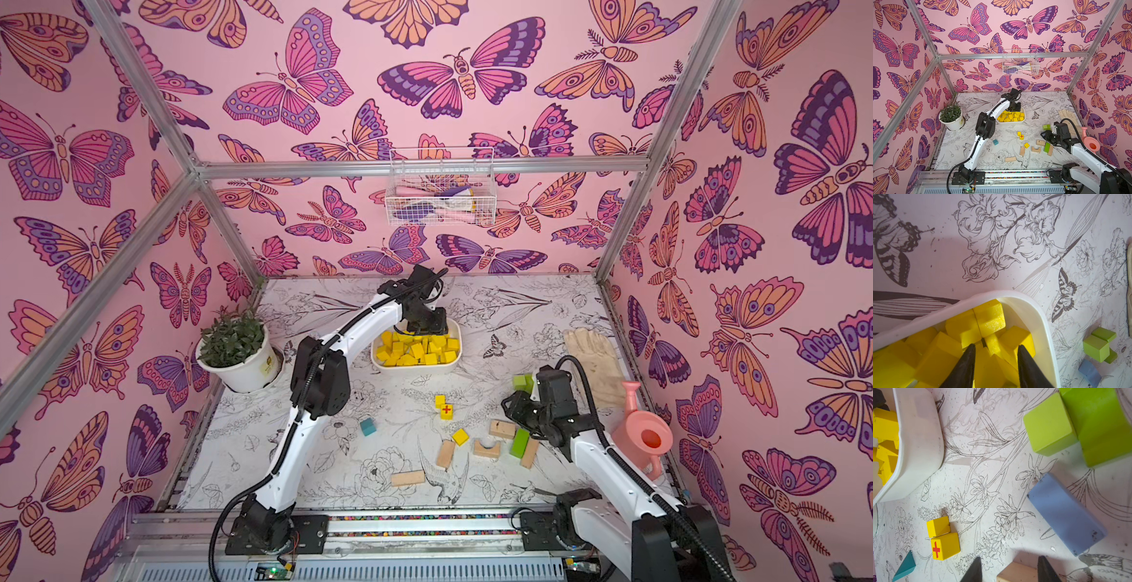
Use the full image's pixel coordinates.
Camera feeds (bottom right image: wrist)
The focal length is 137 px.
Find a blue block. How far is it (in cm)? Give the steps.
Location: (1066, 513)
Endpoints: (1050, 526), (1079, 501)
Size in pixels = sqrt((1079 - 1050)**2 + (526 - 501)**2) = 38 px
Actual size ~ 3.0 cm
Distance from the camera = focal length * actual size / size in pixels = 137 * 3.0 / 38 = 10.8 cm
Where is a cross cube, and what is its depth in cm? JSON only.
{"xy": [945, 545], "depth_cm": 19.9}
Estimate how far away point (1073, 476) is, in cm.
11.8
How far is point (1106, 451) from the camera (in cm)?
8.1
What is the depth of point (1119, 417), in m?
0.088
